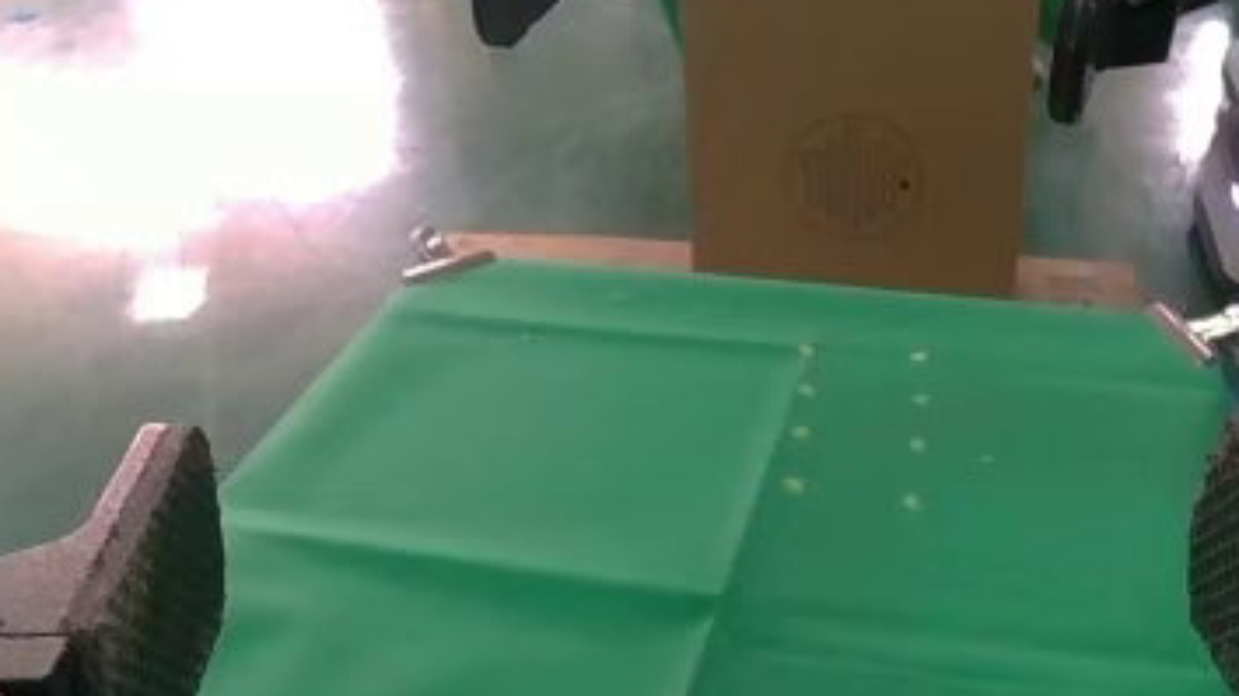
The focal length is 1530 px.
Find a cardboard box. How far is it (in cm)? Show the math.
Position in the image: (859, 110)
Endpoints: (687, 94), (1026, 119)
Apparent size = √((1026 - 687)² + (119 - 94)²) = 340 px
Actual size ≈ 35.3 cm
Distance from the camera = focal length × actual size / apparent size = 1530 × 35.3 / 340 = 158.8 cm
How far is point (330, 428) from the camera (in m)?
0.955
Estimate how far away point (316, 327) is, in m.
2.414
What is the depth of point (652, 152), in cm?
295.1
